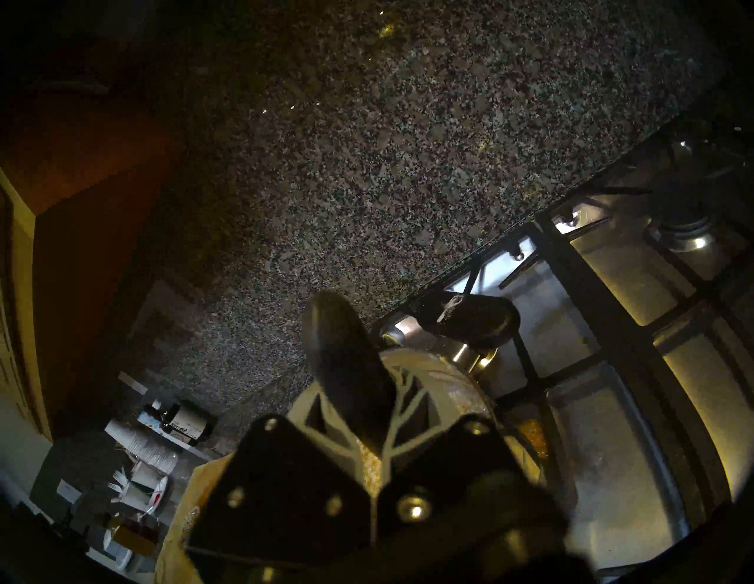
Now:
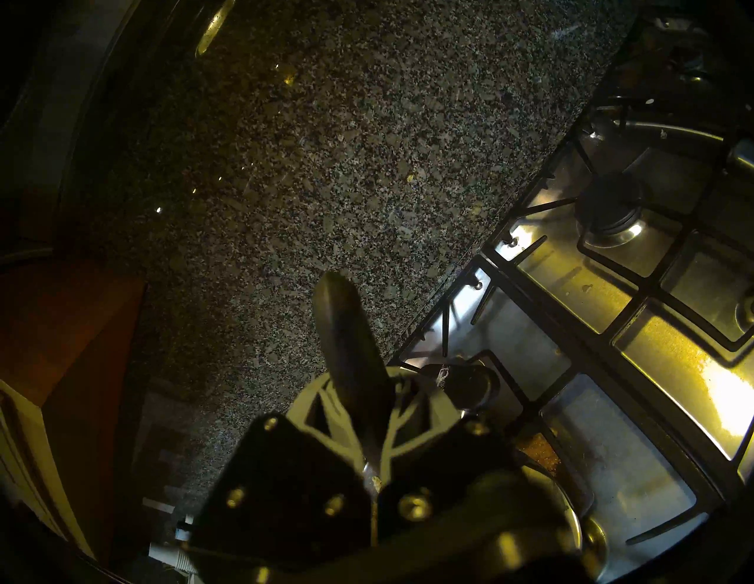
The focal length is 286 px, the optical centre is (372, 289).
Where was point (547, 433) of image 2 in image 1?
[545, 418]
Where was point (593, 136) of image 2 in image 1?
[682, 144]
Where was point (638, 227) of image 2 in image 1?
[705, 241]
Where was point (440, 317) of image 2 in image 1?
[465, 279]
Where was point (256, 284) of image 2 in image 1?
[291, 182]
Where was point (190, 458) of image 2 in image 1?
[177, 343]
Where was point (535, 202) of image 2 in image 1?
[609, 184]
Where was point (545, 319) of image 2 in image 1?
[585, 298]
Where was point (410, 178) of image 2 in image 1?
[485, 118]
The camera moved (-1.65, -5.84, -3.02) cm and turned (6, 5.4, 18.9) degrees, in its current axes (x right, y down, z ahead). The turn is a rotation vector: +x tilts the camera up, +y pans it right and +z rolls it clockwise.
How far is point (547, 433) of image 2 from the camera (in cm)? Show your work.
Same point in image 1: (545, 418)
Lens distortion: too large to triangulate
Estimated depth ≈ 25.0 cm
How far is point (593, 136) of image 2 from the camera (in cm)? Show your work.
Same point in image 1: (682, 144)
Lens distortion: too large to triangulate
Estimated depth ≈ 35.2 cm
